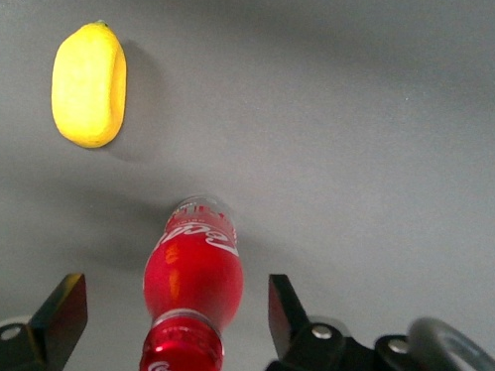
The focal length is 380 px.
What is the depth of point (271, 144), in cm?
29.4
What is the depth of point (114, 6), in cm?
28.9
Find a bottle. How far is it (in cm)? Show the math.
Position in the image: (192, 280)
Endpoints: (144, 293), (240, 298)
Apparent size = √((240 − 144)² + (298 − 293)²) = 96 px
Physical size ≈ 4.3 cm
Depth = focal length × physical size / apparent size = 380 × 4.3 / 96 = 17.0 cm
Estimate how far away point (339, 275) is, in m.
0.300
